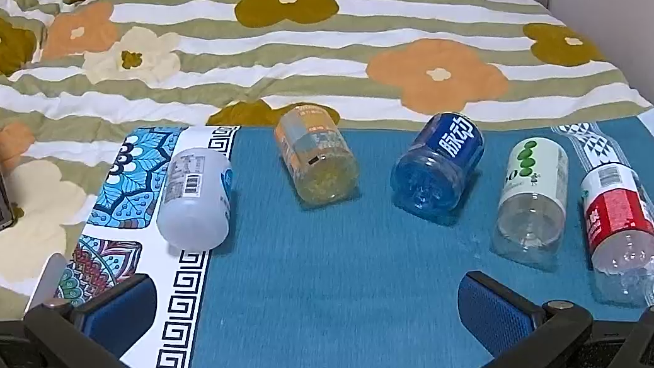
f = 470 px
Measure the width of the small white bottle near x=191, y=215 from the image.
Answer: That'd be about 2.2 in.
So how long's the small white bottle near x=191, y=215?
Answer: It's 3.4 in long.
Give an estimate of the distance between the small white bottle near x=191, y=215 and the teal cloth near x=332, y=306.
Answer: My estimate is 5.1 in.
